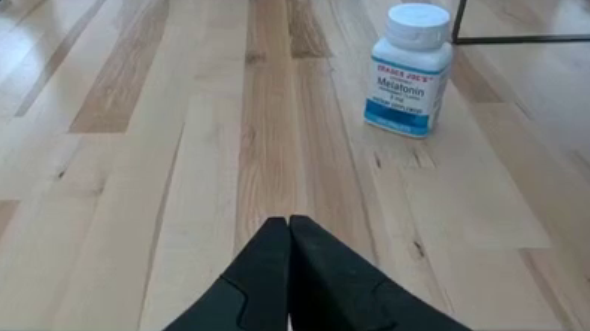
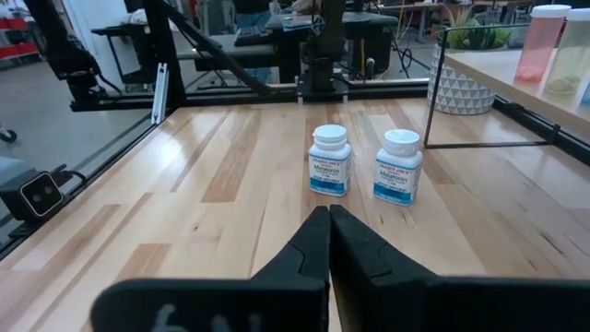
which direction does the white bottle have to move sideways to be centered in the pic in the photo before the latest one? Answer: Left.
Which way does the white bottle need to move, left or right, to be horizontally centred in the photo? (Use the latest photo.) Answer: Left.
